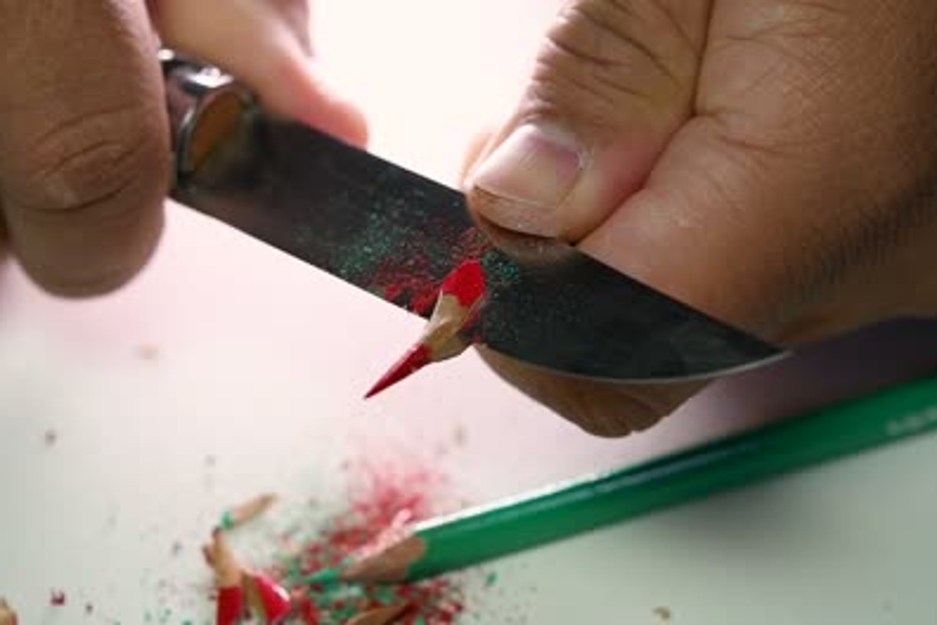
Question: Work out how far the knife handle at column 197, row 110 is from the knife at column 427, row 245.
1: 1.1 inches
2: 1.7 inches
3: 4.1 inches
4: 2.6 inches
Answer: 2

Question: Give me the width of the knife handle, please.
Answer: 0.6 inches

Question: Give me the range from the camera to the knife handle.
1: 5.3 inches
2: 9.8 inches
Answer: 2

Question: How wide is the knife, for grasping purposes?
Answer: 0.6 inches

